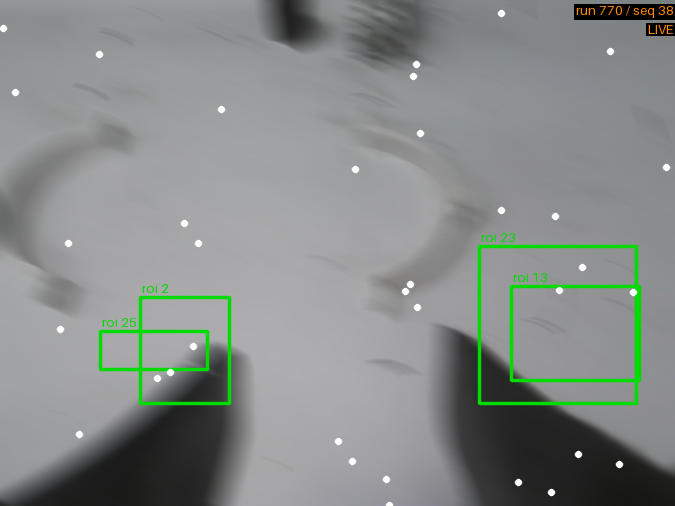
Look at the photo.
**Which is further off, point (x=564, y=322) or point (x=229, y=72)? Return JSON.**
{"answer": "point (x=229, y=72)"}

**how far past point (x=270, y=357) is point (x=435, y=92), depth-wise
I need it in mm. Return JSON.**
{"answer_mm": 92}

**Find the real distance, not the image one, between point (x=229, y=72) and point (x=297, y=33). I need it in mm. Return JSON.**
{"answer_mm": 67}

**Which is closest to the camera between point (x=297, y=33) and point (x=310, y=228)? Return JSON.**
{"answer": "point (x=310, y=228)"}

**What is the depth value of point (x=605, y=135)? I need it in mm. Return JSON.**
{"answer_mm": 391}

